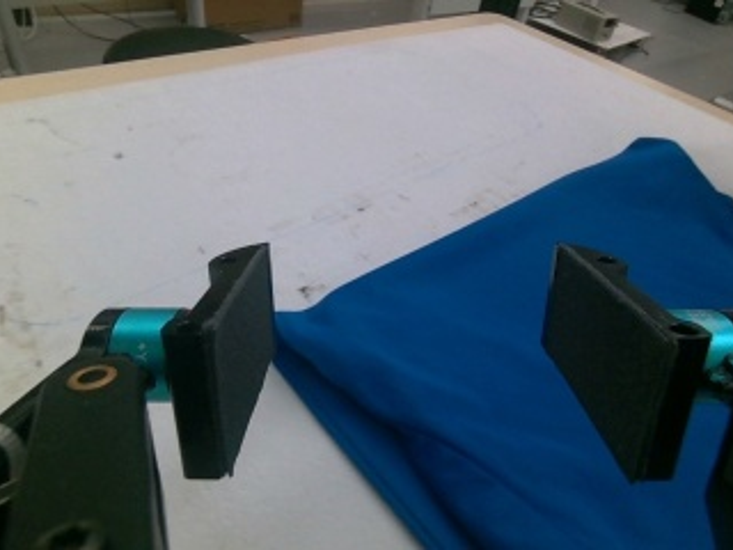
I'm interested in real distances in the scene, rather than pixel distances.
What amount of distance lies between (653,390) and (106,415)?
7.7 centimetres

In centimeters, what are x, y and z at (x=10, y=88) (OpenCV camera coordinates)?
(-24.5, -12.8, 33.9)

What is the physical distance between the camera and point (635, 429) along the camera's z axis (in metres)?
0.078

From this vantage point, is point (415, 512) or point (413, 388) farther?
point (413, 388)

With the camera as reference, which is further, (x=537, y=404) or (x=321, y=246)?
(x=321, y=246)

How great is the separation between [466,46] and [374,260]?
37.6cm

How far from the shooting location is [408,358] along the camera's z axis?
210 millimetres

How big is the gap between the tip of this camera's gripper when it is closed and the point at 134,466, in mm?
70

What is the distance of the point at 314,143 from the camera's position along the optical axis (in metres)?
0.344

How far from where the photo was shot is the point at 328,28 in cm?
240.6

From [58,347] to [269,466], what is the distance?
3.95 inches

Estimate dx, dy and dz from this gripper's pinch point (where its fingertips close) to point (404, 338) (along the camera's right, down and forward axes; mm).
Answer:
(7, 26, 107)

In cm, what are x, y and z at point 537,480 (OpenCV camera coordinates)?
(6.2, 7.5, 18.0)

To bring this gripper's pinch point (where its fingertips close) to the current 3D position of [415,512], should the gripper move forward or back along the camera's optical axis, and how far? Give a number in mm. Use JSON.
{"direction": "forward", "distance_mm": 59}

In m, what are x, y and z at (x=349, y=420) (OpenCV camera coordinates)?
(-0.007, 0.056, 0.192)

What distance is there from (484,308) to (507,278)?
0.029 metres

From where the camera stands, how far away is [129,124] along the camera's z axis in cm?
32.7

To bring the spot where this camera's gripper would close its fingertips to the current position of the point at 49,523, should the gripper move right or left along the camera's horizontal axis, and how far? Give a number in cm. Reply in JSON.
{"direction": "left", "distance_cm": 4.1}

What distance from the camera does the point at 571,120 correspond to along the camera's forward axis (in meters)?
0.439

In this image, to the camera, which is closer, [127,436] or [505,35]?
[127,436]

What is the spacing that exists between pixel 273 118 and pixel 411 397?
24.6 centimetres

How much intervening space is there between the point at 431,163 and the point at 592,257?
10.21 inches

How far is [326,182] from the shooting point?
312mm

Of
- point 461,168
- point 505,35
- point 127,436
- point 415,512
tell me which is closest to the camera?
point 127,436

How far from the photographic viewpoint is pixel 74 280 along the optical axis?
22.5cm

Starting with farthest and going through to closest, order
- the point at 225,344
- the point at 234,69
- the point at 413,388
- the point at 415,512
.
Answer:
the point at 234,69 > the point at 413,388 > the point at 415,512 > the point at 225,344

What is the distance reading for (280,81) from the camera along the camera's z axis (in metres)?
0.407
